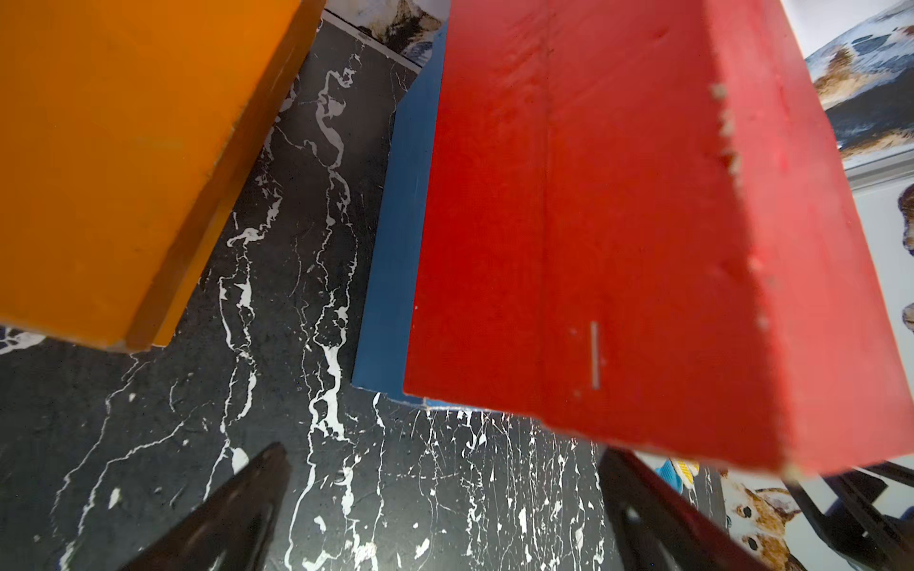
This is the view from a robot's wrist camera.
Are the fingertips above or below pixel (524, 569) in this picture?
above

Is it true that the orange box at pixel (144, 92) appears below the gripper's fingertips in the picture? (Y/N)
N

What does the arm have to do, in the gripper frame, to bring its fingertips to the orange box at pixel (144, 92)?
left by 4.0in; up by 3.6in; forward by 2.3in

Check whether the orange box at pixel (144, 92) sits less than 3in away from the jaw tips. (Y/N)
N

